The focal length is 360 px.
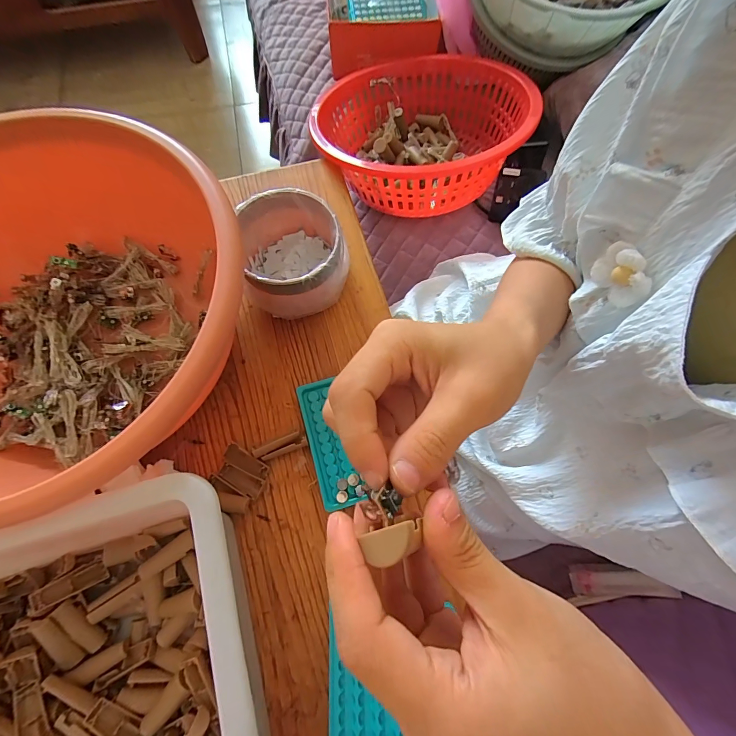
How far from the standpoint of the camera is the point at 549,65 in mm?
560

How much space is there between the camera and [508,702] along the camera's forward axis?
3.96 inches

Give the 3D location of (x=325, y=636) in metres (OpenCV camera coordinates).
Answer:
(-0.040, 0.249, 0.337)

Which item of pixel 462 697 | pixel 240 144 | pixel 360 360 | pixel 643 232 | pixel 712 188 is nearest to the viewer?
pixel 462 697

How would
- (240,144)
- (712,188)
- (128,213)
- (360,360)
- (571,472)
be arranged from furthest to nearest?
(240,144), (128,213), (571,472), (712,188), (360,360)

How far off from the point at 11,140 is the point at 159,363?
0.238 metres

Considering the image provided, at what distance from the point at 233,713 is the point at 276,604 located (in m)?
0.124

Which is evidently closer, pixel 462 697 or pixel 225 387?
pixel 462 697

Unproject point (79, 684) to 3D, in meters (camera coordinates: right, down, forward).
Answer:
(-0.232, 0.254, 0.295)

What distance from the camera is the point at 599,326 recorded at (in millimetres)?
246

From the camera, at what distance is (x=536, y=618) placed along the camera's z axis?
11.6cm

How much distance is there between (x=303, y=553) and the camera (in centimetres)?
35.6

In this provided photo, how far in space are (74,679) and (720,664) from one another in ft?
1.705

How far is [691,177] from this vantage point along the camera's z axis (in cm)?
18.2

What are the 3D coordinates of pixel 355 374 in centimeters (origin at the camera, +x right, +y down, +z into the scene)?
(-0.5, 0.2, 13.6)

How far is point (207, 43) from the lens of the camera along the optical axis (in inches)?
50.19

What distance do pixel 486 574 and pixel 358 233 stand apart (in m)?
0.431

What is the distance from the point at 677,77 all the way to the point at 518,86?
433mm

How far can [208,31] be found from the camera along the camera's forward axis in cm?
131.4

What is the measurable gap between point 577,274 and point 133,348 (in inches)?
16.98

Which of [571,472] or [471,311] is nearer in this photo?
[571,472]

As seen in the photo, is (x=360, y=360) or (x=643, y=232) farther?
(x=643, y=232)

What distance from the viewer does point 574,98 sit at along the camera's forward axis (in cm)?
53.0
